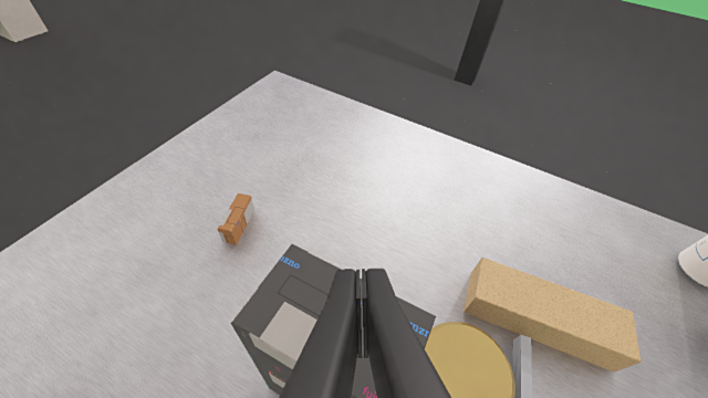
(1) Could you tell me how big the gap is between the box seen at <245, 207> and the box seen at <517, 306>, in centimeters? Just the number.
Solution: 26.1
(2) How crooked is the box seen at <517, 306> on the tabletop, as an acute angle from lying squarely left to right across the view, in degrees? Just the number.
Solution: 22
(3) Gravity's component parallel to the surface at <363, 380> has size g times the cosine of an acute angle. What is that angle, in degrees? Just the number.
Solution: 90
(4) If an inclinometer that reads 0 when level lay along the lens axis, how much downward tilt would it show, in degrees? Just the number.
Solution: 49
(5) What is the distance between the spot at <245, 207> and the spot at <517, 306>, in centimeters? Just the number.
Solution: 30.6
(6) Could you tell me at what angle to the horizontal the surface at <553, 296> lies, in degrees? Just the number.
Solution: 0
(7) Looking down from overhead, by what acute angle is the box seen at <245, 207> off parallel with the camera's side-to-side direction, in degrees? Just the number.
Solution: 79
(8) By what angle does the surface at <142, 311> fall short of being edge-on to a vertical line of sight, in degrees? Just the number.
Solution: 90
